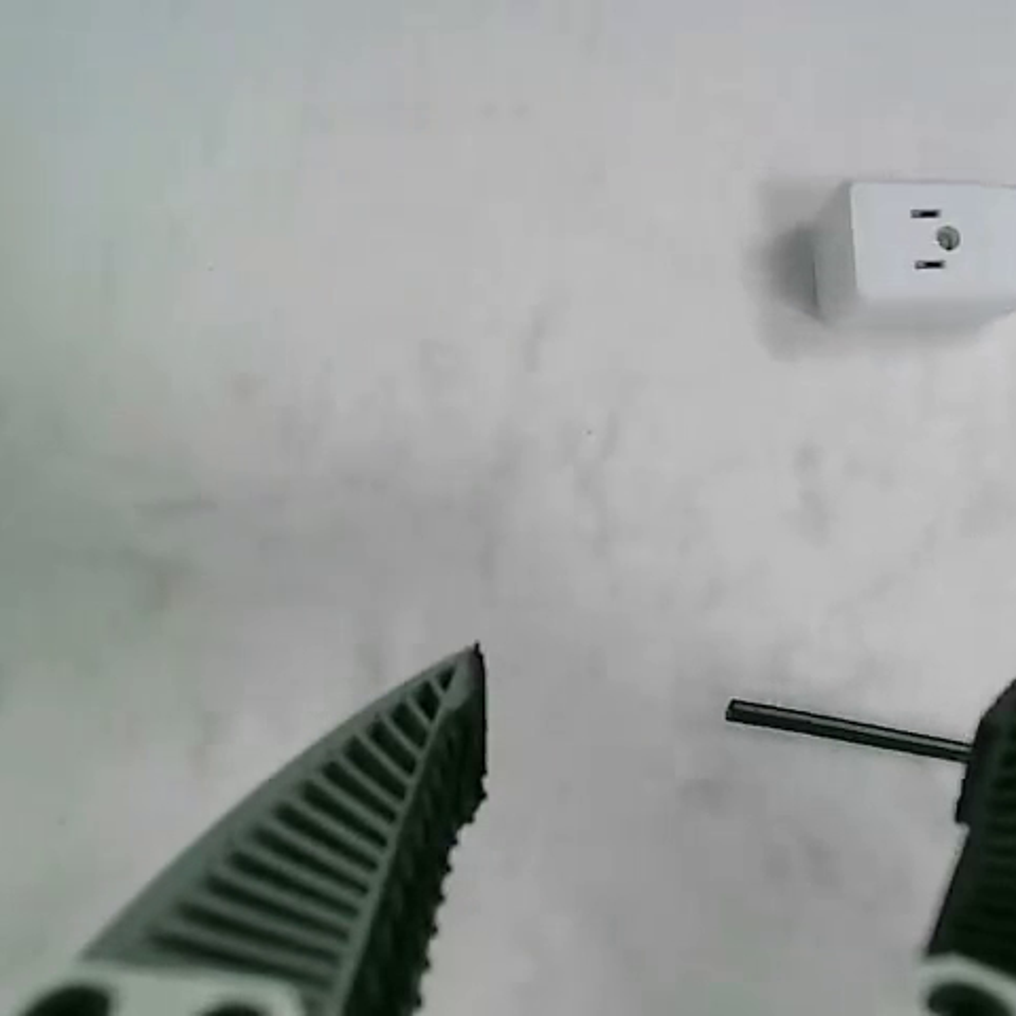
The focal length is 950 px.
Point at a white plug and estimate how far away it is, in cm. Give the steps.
Pixel: (909, 255)
Opposite edges: (938, 183), (938, 327)
Size in pixels = 327 − 183 = 144 px
Actual size ≈ 3.3 cm
Distance from the camera = focal length × actual size / size in pixels = 950 × 3.3 / 144 = 21.8 cm
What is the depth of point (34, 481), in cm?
21.5
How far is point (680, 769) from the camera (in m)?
0.215
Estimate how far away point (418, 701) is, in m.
0.112
